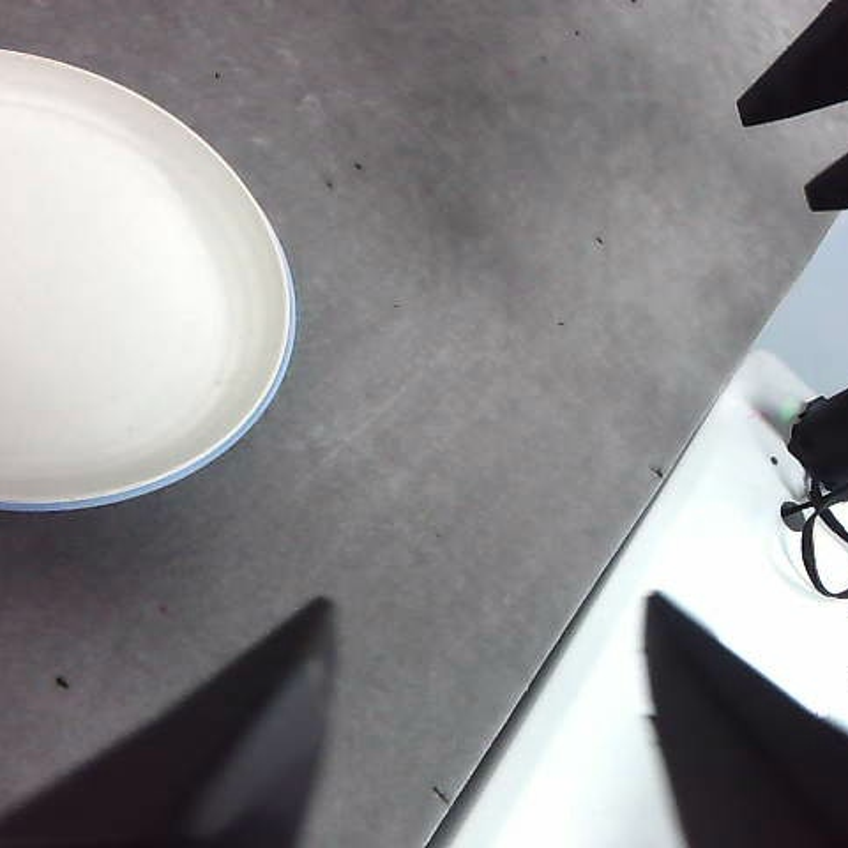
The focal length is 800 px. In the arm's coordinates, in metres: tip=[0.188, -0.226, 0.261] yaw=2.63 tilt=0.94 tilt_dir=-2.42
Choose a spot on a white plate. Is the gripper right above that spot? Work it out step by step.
White plate: pixel (75, 285)
Where the gripper would land: (246, 775)
Error right in the picture ≈ -0.097 m
Error up in the picture ≈ 0.164 m
Picture right, in the arm's axes = (cos(yaw), sin(yaw)) = (cos(2.63), sin(2.63)) = (-0.872, 0.490)
Picture up, in the arm's axes = (-sin(yaw), cos(yaw)) = (-0.490, -0.872)
Move = error right × picture right + error up × picture up = -0.097 × (-0.872, 0.490) + 0.164 × (-0.490, -0.872) = (0.004, -0.191) m
Target = tip + move = (0.188, -0.226) + (0.004, -0.191) = (0.192, -0.417) m
Distance to move = √(0.004² + (-0.191)²) = 0.191 m
Lined up (within 0.02 m)? 0.191 ≥ 0.02, so no
